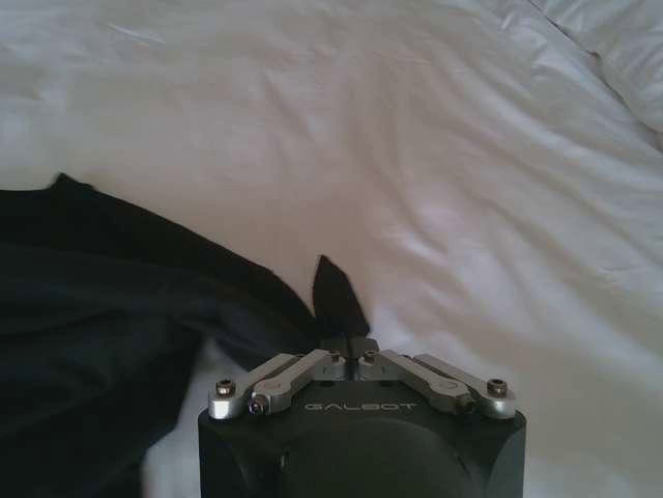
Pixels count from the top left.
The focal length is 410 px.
Q: Distance of the spot at (x=444, y=164) relative to the spot at (x=627, y=410) in inches? A rough figure will do.
A: About 9in.
Q: Looking from the camera, how much further away is the spot at (x=316, y=103) than the spot at (x=548, y=408) in inches? A rough figure will do.
A: About 9in.
Q: Is the camera more than 20in away from the spot at (x=444, y=164)?
A: No.
Q: Is the spot at (x=630, y=399) located more distant from the camera compared to the spot at (x=623, y=291)?
A: No.
Q: what's the real distance the spot at (x=548, y=408) to the spot at (x=630, y=399)
Answer in inches. A rough figure will do.
A: About 2in.
Q: which is deeper the spot at (x=627, y=410) or the spot at (x=98, y=101)
A: The spot at (x=98, y=101).
